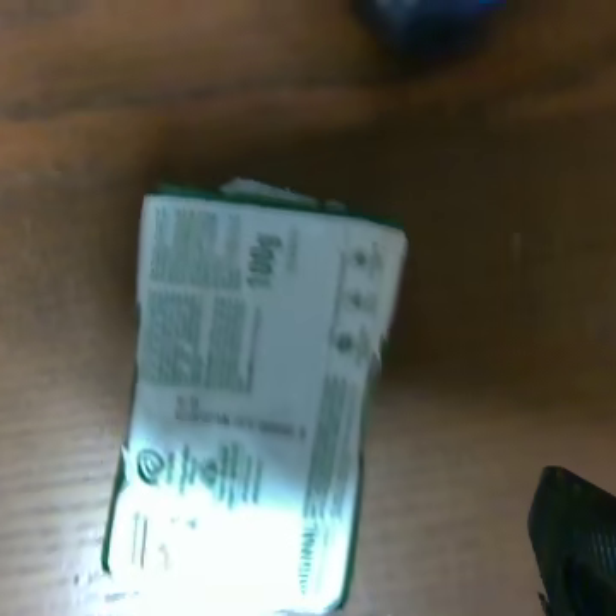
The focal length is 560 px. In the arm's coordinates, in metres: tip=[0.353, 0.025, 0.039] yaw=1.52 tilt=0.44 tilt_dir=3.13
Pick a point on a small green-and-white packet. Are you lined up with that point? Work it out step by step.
Small green-and-white packet: pixel (252, 394)
Going straight down, the gripper lands at: (256, 472)
Error right in the picture: about -0.001 m
Error up in the picture: about 0.017 m
Picture right, in the arm's axes = (cos(yaw), sin(yaw)) = (cos(1.52), sin(1.52)) = (0.051, 0.999)
Picture up, in the arm's axes = (-sin(yaw), cos(yaw)) = (-0.999, 0.051)
Move = error right * picture right + error up * picture up = -0.001 * (0.051, 0.999) + 0.017 * (-0.999, 0.051) = (-0.017, 0.000) m
Target = tip + move = (0.353, 0.025) + (-0.017, 0.000) = (0.336, 0.025) m
Length of the move = sqrt((-0.017)^2 + 0.000^2) = 0.017 m
Lined up (within 0.02 m)? 0.017 < 0.02, so yes
